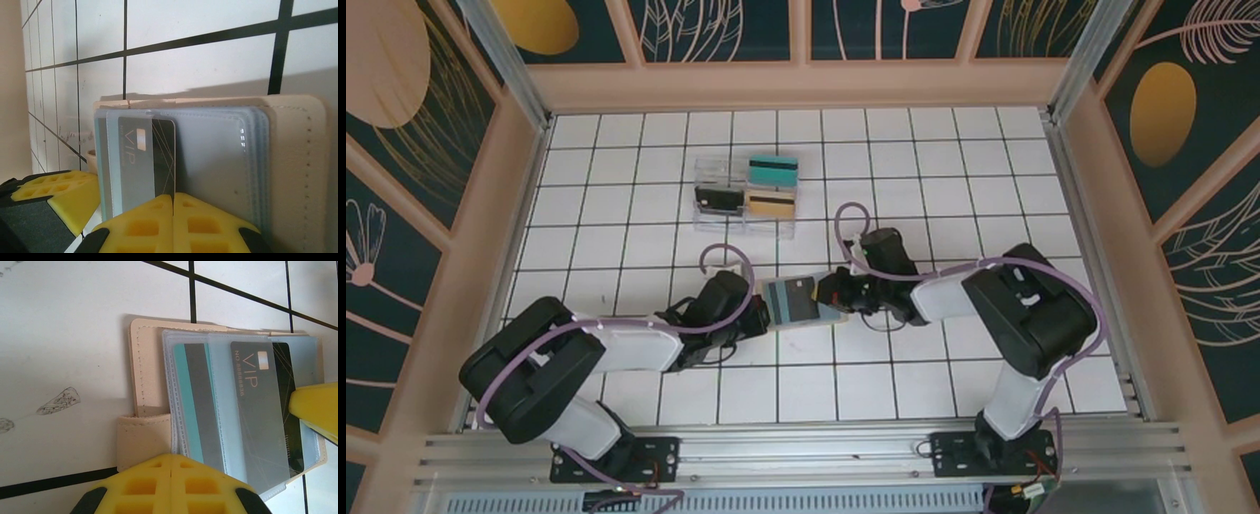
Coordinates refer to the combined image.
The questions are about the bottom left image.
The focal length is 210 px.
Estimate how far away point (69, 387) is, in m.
0.080
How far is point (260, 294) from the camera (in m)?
0.149
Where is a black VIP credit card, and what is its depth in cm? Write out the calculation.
Location: (259, 408)
Endpoints: (259, 342), (277, 483)
Span in the image = √((277 − 259)² + (483 − 342)²) = 142 px
Real span ≈ 8.3 cm
Distance from the camera = focal length × real span ÷ span in the image = 210 × 8.3 ÷ 142 = 12.3 cm
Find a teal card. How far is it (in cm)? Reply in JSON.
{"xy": [190, 403], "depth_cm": 9.5}
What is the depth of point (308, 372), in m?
0.151
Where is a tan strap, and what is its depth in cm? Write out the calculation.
Location: (142, 440)
Endpoints: (117, 444), (170, 441)
Span in the image = √((170 − 117)² + (444 − 441)²) = 53 px
Real span ≈ 2.2 cm
Distance from the camera = focal length × real span ÷ span in the image = 210 × 2.2 ÷ 53 = 8.7 cm
